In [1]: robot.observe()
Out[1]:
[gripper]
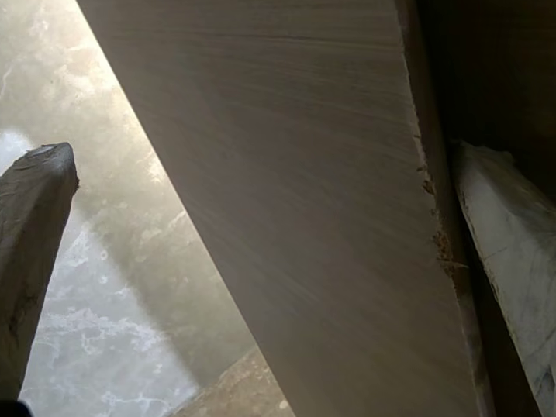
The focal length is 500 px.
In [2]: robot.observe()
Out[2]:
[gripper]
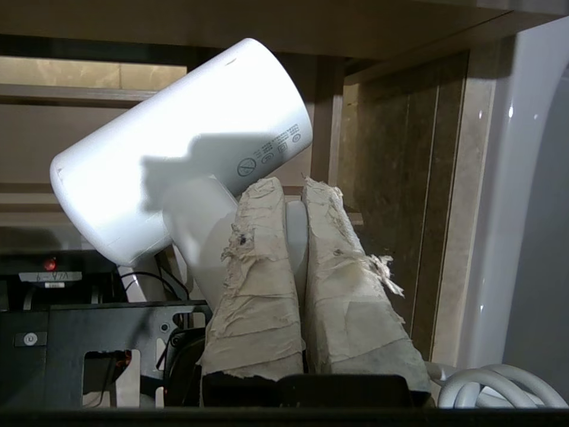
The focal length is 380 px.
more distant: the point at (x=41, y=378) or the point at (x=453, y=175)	the point at (x=453, y=175)
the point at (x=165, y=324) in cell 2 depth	15.6 inches
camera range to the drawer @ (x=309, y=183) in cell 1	6.5 inches
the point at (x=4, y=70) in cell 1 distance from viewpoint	17.3 inches
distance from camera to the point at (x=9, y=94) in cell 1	17.6 inches
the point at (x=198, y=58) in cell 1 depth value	6.9 inches
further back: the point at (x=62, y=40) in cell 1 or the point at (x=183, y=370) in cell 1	the point at (x=183, y=370) in cell 1
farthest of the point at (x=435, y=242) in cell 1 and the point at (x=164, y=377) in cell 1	the point at (x=164, y=377) in cell 1
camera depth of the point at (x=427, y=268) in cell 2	25.5 inches
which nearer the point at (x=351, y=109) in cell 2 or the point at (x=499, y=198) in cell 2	the point at (x=499, y=198) in cell 2
